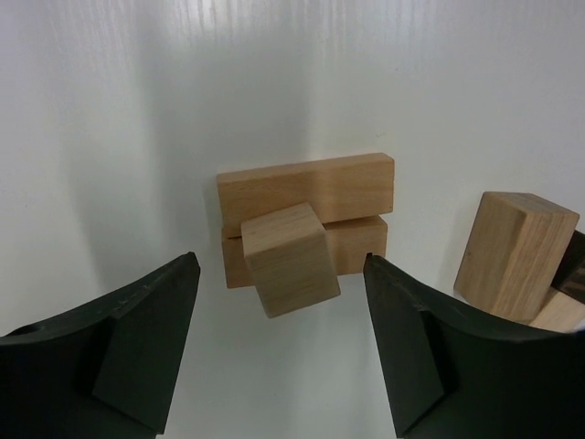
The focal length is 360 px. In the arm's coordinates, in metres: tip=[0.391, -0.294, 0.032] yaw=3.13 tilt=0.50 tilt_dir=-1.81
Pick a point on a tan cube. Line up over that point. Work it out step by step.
Tan cube: at (289, 261)
Spot straight below the gripper: (279, 264)
Gap right in the image ~ 0.002 m
Gap up in the image ~ 0.012 m
Image right, in the arm's axes = (cos(yaw), sin(yaw)) = (cos(3.13), sin(3.13)) = (-1.000, 0.012)
Image up, in the arm's axes = (-sin(yaw), cos(yaw)) = (-0.012, -1.000)
Move = gap right * image right + gap up * image up = 0.002 * (-1.000, 0.012) + 0.012 * (-0.012, -1.000) = (-0.002, -0.012) m
Goal = tip + move = (0.391, -0.294) + (-0.002, -0.012) = (0.389, -0.306) m
Distance to move = sqrt((-0.002)**2 + (-0.012)**2) = 0.012 m
Lined up before the move (within 0.02 m)? 0.012 < 0.02, so yes
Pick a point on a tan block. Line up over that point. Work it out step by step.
Tan block: at (521, 232)
Spot straight below the gripper: (279, 264)
Gap right in the image ~ 0.108 m
Gap up in the image ~ 0.008 m
Image right, in the arm's axes = (cos(yaw), sin(yaw)) = (cos(3.13), sin(3.13)) = (-1.000, 0.012)
Image up, in the arm's axes = (-sin(yaw), cos(yaw)) = (-0.012, -1.000)
Move = gap right * image right + gap up * image up = 0.108 * (-1.000, 0.012) + 0.008 * (-0.012, -1.000) = (-0.108, -0.007) m
Goal = tip + move = (0.391, -0.294) + (-0.108, -0.007) = (0.283, -0.301) m
Distance to move = sqrt((-0.108)**2 + (-0.007)**2) = 0.108 m
Lined up before the move (within 0.02 m)? 0.108 >= 0.02, so no
